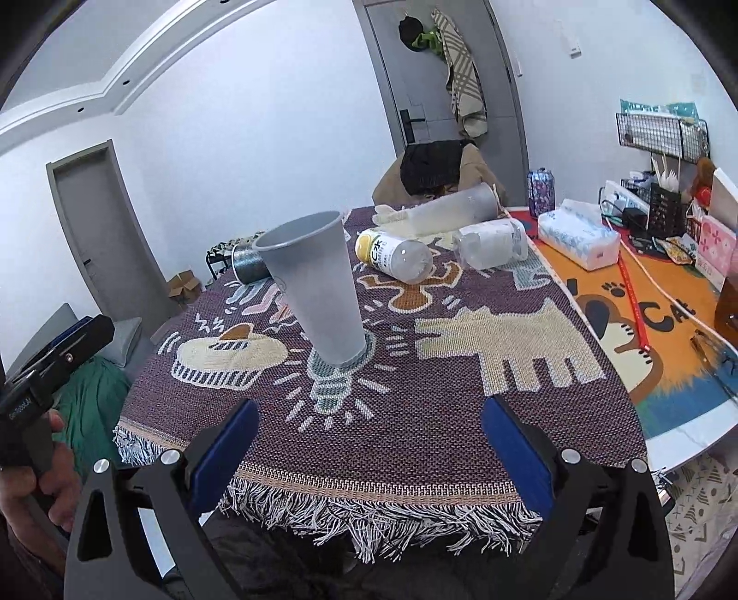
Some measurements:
What's the range from the camera to the spot at (196, 524)?
A) 2.6 centimeters
B) 1.6 centimeters
C) 4.3 centimeters
C)

distance camera the spot at (302, 125)
A) 87.7 centimeters
B) 157.7 centimeters
C) 283.6 centimeters
B)

What is the depth separation between the spot at (449, 473) and the spot at (224, 189), the farther of the two?
A) 172.3 centimeters
B) 349.1 centimeters
A)

I need the actual distance from the spot at (196, 524) to the spot at (449, 473), not the on-screen one.
A) 8.7 centimeters
B) 18.1 centimeters
B)

